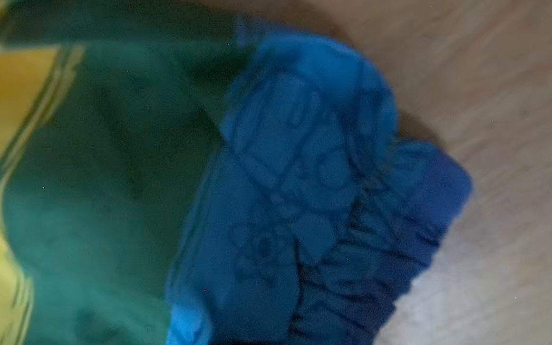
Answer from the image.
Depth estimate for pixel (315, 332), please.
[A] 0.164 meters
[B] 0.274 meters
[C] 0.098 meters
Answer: C
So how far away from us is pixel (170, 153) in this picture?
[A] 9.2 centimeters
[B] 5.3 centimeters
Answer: A
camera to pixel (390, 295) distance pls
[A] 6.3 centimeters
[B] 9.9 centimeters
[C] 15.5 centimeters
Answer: B
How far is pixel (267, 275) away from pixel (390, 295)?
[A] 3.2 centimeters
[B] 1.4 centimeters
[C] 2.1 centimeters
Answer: A
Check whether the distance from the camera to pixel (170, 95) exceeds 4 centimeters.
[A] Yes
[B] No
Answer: A
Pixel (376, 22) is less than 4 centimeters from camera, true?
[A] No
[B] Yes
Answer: A
